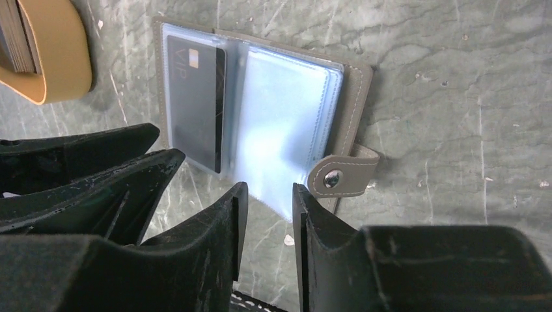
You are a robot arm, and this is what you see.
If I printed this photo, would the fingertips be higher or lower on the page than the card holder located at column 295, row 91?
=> Lower
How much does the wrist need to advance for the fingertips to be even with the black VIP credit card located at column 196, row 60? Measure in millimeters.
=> 78mm
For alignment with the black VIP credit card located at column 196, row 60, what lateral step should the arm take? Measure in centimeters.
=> Left: 4.8cm
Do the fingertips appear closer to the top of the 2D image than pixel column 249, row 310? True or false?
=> True
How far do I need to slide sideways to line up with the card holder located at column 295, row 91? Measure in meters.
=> Right: 0.013m
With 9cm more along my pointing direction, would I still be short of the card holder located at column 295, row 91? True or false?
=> False
